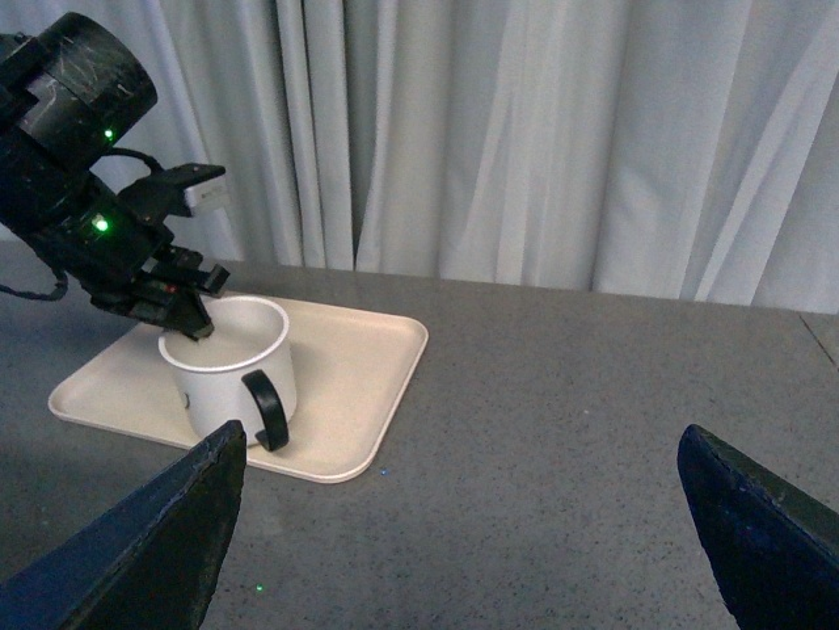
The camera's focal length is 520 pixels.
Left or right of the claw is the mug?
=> Left.
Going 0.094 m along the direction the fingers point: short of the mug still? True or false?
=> True.
